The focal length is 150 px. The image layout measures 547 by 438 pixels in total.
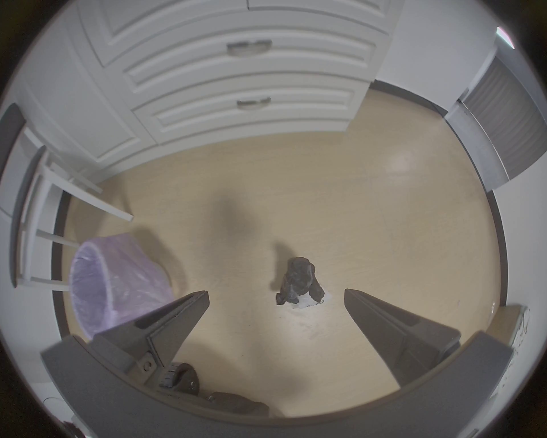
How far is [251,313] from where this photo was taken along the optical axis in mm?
370

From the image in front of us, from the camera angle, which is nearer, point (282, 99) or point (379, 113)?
point (282, 99)

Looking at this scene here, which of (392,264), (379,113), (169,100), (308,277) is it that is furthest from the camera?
(379,113)

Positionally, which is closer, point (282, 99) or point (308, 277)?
point (308, 277)

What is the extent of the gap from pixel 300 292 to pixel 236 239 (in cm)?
24.4

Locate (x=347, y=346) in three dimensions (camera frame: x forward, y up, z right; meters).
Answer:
(0.332, -0.386, 0.225)

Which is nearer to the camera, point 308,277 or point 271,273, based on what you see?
point 308,277

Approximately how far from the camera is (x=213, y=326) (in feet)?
1.162

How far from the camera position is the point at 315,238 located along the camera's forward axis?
437 millimetres

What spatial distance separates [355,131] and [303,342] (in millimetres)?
870

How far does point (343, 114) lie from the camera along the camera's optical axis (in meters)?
0.475

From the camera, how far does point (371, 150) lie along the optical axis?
0.557 metres

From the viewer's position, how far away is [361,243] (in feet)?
1.417

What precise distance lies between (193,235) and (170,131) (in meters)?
0.395

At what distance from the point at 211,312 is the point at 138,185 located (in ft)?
1.966

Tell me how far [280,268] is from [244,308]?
154 millimetres

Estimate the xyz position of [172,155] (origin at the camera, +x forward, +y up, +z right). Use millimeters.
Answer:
(536, 277, -441)

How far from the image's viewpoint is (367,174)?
1.684ft

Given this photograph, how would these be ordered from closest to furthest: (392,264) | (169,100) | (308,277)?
(308,277), (169,100), (392,264)

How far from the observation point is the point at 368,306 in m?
0.064

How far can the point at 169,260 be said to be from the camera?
1.355 feet

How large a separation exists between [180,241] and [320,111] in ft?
2.208

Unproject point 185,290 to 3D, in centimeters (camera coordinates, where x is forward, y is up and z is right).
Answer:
(38.6, -21.9, -27.2)
